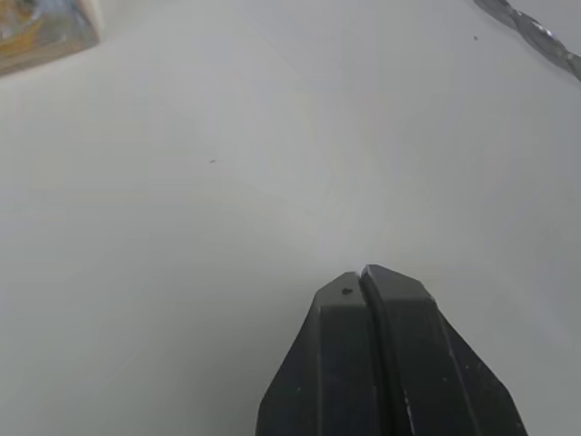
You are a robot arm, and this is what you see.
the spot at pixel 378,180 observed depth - 120mm
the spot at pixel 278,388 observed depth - 65mm
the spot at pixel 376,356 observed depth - 67mm
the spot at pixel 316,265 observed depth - 109mm
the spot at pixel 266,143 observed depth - 129mm
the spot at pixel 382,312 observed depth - 74mm
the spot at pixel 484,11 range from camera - 149mm
